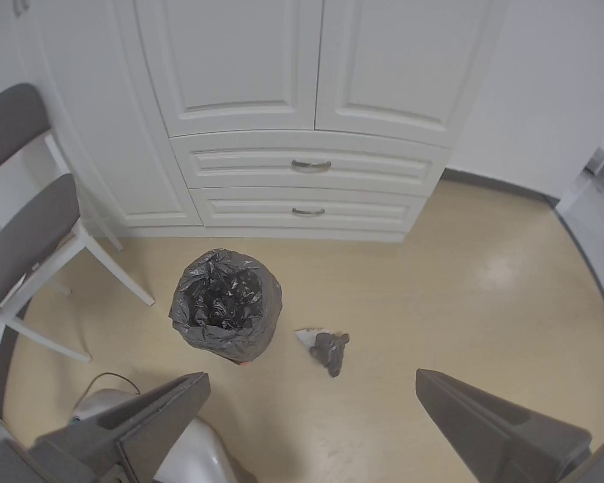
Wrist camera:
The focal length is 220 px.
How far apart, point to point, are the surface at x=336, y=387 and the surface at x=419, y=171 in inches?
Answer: 26.7 in
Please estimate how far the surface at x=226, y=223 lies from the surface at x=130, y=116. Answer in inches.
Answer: 18.7 in
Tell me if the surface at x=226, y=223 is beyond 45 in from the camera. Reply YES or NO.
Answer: NO
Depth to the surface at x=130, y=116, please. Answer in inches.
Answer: 18.9 in
